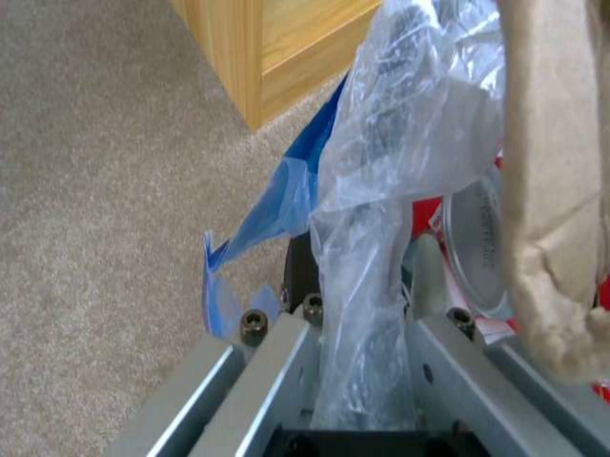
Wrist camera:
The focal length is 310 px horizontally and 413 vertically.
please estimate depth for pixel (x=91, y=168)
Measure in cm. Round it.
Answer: The camera is 46 centimetres from pixel (x=91, y=168).
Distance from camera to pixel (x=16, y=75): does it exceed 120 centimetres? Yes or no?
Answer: no
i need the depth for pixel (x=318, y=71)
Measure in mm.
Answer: Maybe 546 millimetres.
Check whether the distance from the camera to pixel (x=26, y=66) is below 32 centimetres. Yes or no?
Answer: no
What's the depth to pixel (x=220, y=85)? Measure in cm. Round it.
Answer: Close to 54 centimetres.
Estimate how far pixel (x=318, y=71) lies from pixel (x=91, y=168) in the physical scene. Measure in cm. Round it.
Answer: About 38 centimetres.
